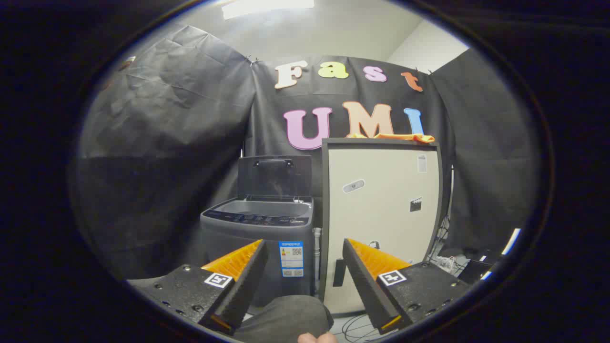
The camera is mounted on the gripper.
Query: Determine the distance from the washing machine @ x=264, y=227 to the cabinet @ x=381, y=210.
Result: 303 mm
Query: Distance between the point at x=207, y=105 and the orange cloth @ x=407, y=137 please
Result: 834 mm
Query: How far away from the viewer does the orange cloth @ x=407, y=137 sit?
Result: 352 mm
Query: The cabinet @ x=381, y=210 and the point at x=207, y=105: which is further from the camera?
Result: the point at x=207, y=105
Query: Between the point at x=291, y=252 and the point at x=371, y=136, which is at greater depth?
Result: the point at x=371, y=136
